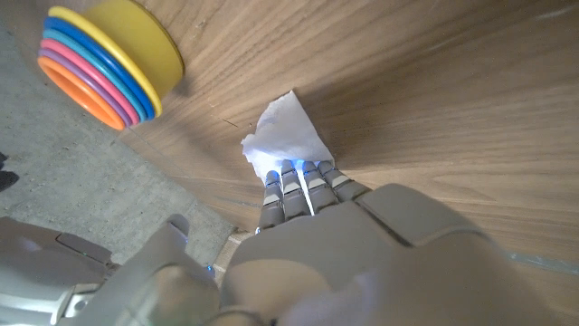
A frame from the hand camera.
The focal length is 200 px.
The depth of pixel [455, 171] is 0.135 m.
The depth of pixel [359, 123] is 0.144 m.
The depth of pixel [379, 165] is 0.166 m.
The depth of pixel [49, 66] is 0.134 m.
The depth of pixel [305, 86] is 0.142 m.
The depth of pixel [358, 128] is 0.146 m.
